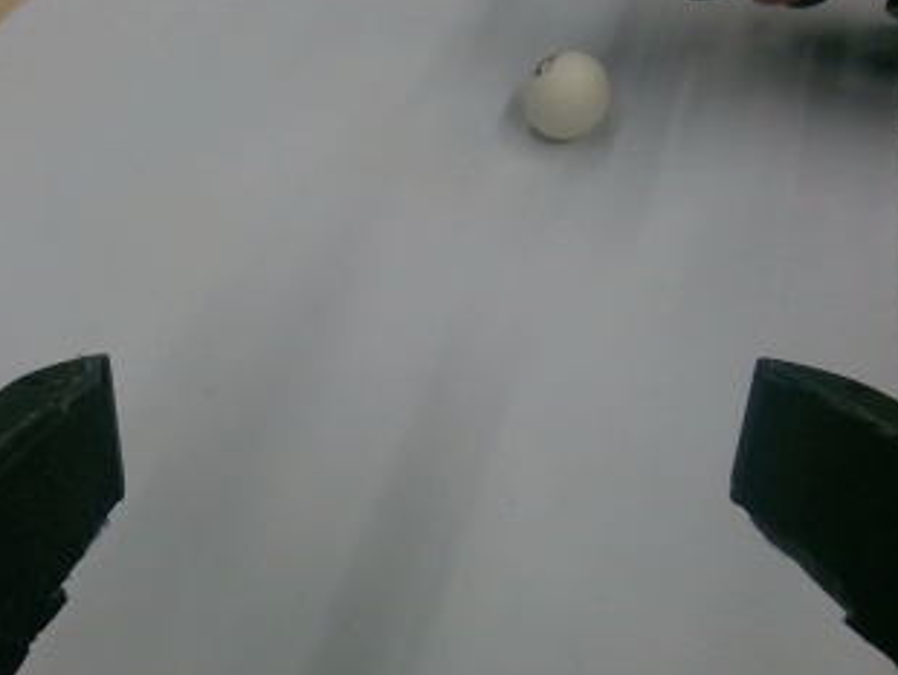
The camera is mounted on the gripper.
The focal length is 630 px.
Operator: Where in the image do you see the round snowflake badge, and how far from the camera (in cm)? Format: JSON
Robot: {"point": null, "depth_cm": null}
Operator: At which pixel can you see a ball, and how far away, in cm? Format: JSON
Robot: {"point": [566, 91], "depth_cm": 29}
